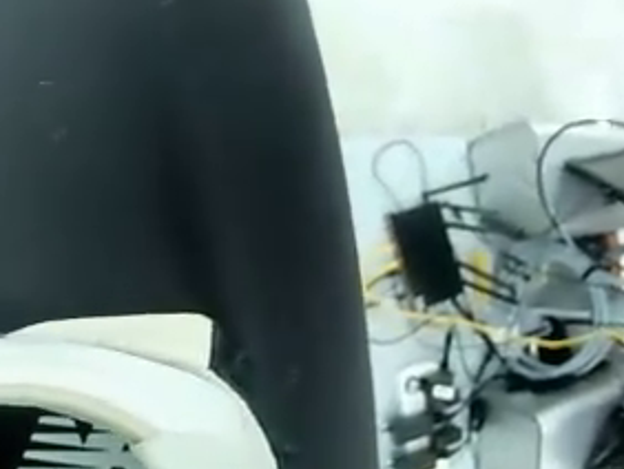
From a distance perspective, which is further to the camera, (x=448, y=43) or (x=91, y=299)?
(x=448, y=43)

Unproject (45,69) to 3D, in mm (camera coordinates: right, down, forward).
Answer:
(-110, -76, 169)

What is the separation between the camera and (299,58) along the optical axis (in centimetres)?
20.2

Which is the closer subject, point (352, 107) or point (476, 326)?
point (476, 326)

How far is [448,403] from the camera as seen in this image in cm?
87.7

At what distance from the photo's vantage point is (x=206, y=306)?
18.0cm

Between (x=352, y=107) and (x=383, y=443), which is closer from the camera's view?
(x=383, y=443)

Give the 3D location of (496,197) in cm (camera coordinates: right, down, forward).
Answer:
(35.9, -8.0, 86.2)

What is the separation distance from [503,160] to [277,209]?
0.761 m

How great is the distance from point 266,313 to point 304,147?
2.83 inches

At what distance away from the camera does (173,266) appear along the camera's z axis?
0.178 metres

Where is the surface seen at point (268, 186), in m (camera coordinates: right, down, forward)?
(-0.017, -0.020, 0.192)

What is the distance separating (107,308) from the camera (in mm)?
169

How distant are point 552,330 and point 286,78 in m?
0.892

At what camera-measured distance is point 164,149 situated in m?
0.181

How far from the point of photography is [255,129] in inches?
7.60

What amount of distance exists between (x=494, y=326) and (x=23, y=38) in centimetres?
94.7

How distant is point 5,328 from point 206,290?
86 mm

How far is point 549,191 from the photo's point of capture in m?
0.762

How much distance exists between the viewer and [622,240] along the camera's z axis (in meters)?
0.965

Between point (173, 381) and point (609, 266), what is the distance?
1097 mm

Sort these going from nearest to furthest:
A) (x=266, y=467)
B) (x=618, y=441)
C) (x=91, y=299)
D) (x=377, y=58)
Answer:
(x=266, y=467) < (x=91, y=299) < (x=618, y=441) < (x=377, y=58)

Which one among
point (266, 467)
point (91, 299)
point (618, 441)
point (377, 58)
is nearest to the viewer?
point (266, 467)
